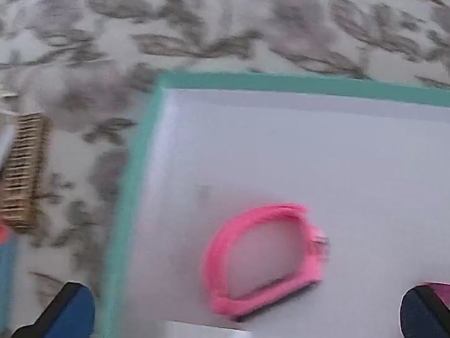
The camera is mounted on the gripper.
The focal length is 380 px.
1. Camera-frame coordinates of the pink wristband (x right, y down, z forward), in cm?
(3.0, 4.7, 17.6)
